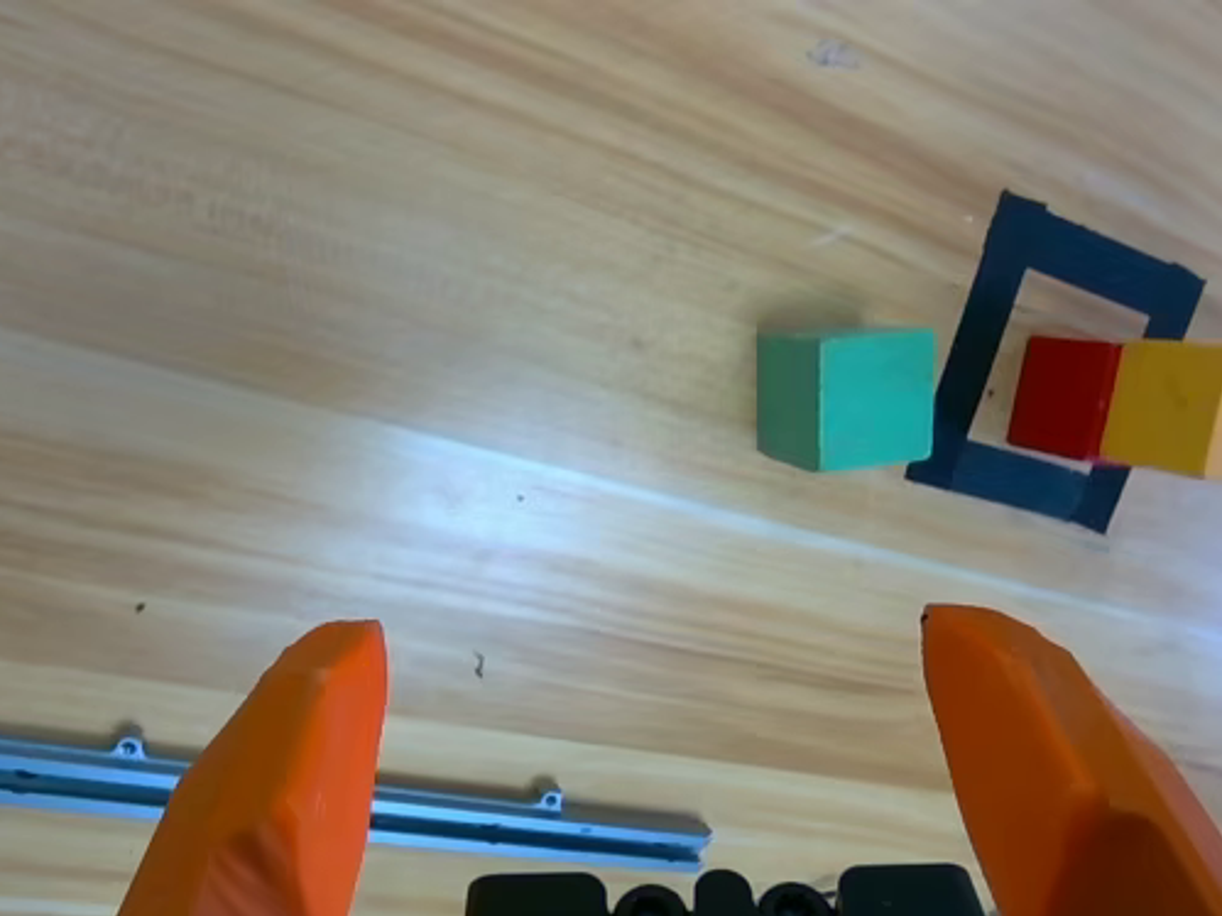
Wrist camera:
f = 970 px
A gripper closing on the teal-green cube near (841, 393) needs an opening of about 54 mm.
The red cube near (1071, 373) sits 328 mm from the camera.
